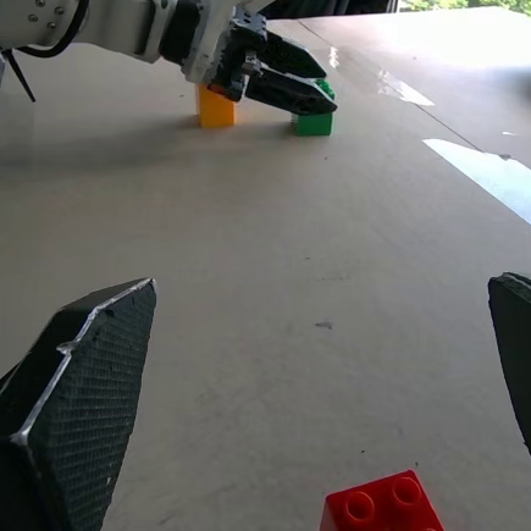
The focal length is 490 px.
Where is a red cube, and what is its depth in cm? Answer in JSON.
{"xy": [392, 503], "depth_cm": 14.4}
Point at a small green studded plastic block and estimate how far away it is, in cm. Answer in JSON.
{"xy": [319, 125], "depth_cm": 40.9}
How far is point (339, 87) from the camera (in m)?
0.508
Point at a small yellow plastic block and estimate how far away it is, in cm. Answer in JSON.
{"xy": [215, 109], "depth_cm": 41.4}
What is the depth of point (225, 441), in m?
0.198
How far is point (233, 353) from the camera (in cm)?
23.3
